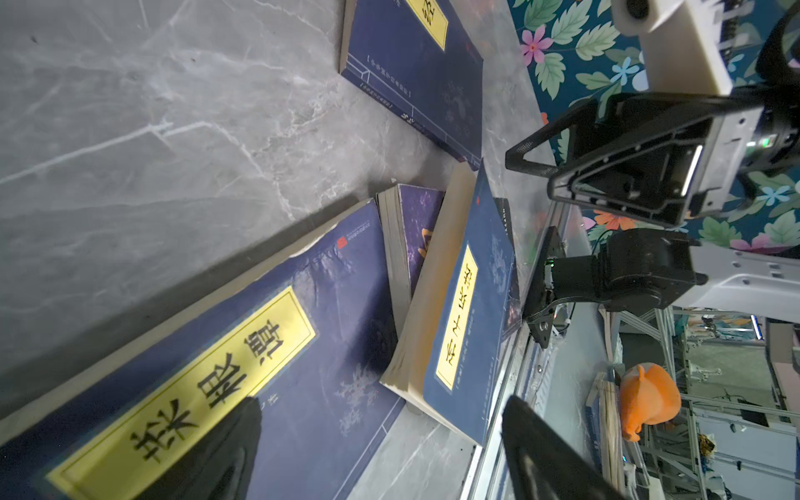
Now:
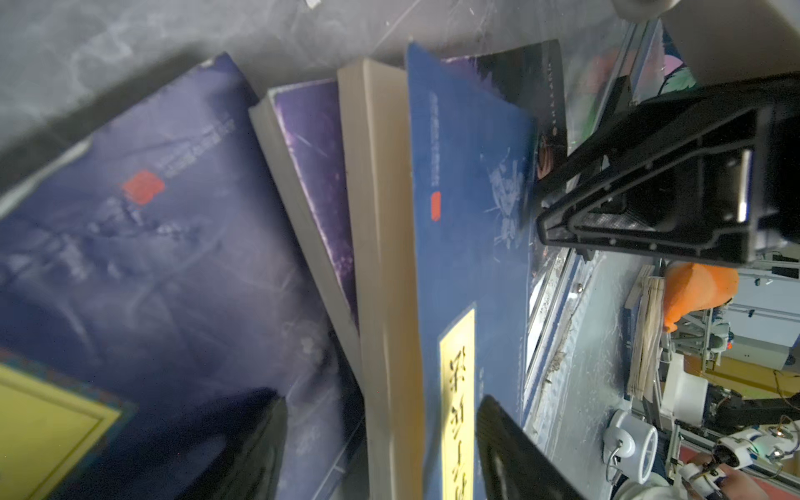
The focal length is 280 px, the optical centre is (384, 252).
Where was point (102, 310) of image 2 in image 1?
[322, 284]
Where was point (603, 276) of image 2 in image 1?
[560, 368]
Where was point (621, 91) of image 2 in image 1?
[552, 235]
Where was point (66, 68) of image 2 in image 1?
[318, 198]
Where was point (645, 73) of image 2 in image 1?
[569, 226]
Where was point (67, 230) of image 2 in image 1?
[323, 251]
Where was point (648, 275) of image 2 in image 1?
[602, 379]
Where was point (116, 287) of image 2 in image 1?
[327, 277]
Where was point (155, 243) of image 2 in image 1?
[340, 264]
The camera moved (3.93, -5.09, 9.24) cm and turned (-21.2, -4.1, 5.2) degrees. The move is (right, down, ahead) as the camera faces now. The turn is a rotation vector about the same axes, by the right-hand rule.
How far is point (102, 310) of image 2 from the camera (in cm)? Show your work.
In image 1: (322, 284)
Lens distortion: small
Corrected for the turn = (322, 284) rotated by (21.2, 4.1, -5.2) degrees = (340, 184)
Disparity in x = 340 - 102 = 238 px
Pixels from centre = 340 - 384 = -44 px
Depth = (focal length × move right - pixels from centre × move ahead) / disparity = (280 × 3.93 - (-44) × 9.24) / 238 = (1100.4 - (-406.56)) / 238 = 1506.96 / 238 = 6.3 cm
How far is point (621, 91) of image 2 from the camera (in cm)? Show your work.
In image 1: (552, 235)
Lens distortion: small, but non-square pixels can throw off triangulation
Depth by eye ≈ 30.7 cm
